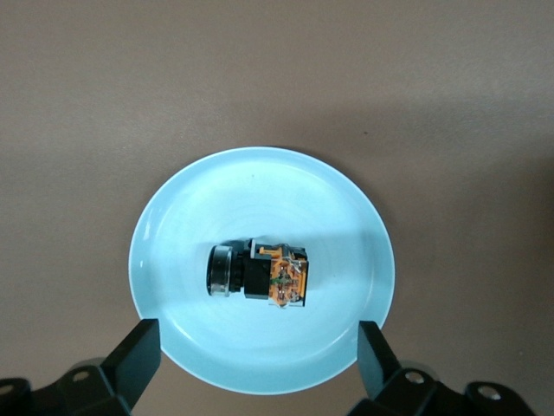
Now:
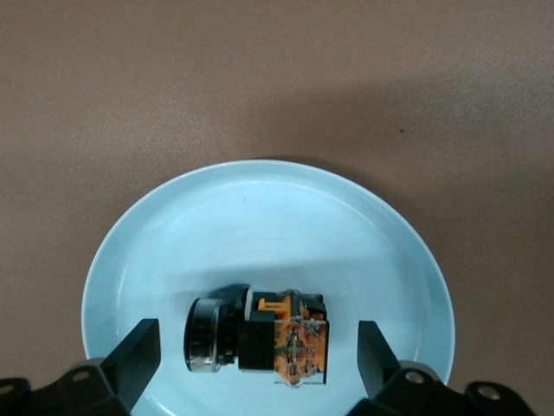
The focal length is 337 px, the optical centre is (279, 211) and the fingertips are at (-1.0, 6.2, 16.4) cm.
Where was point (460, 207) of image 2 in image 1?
[405, 189]
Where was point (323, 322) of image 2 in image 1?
[304, 261]
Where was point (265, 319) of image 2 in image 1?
[264, 258]
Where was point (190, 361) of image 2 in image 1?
[210, 287]
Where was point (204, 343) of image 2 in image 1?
[221, 274]
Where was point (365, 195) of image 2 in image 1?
[339, 177]
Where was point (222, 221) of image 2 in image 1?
[235, 190]
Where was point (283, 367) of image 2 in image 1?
[275, 293]
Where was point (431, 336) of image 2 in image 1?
[379, 281]
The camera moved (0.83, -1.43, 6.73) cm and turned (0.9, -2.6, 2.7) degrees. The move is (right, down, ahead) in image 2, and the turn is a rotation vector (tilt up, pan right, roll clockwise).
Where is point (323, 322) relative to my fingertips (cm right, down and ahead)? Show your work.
Match in image 1: (304, 261)
Lens distortion: small
Without the rotation = (304, 261) rotated by (-0.9, 2.6, -2.7) degrees = (322, 265)
Disparity in y = 265 - 322 = -57 px
Pixels from centre = 265 - 211 = 54 px
Depth = (focal length * move down - pixels from centre * move ahead) / disparity = (337 * (-1.43) - 54 * 6.73) / (-57) = (-481.91 - 363.42) / (-57) = -845.33 / (-57) = 14.8 cm
Right of the camera = (x - centre x) * depth / focal length = (323 - 279) * 14.8 / 337 = 1.9 cm
Down from the camera = (y - centre y) * depth / focal length = (322 - 211) * 14.8 / 337 = 4.9 cm
Offset = (right, down, depth) - fingertips = (1.9, 4.9, 14.8) - (-1.0, 6.2, 16.4) = (2.9, -1.3, -1.6) cm
Would closing now pinch that exact spot? maybe
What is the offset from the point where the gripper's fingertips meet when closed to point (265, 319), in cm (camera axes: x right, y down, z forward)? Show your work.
Match in image 1: (264, 258)
Lens distortion: small
Without the rotation = (264, 258) rotated by (-0.9, 2.6, -2.7) degrees = (282, 264)
Disparity in y = 264 - 319 = -55 px
Pixels from centre = 264 - 211 = 53 px
Depth = (focal length * move down - pixels from centre * move ahead) / disparity = (337 * (-1.43) - 53 * 6.73) / (-55) = (-481.91 - 356.69) / (-55) = -838.6 / (-55) = 15.2 cm
Right of the camera = (x - centre x) * depth / focal length = (265 - 279) * 15.2 / 337 = -0.6 cm
Down from the camera = (y - centre y) * depth / focal length = (319 - 211) * 15.2 / 337 = 4.9 cm
Offset = (right, down, depth) - fingertips = (-0.6, 4.9, 15.2) - (-1.0, 6.2, 16.4) = (0.4, -1.3, -1.2) cm
Would closing now pinch that exact spot? maybe
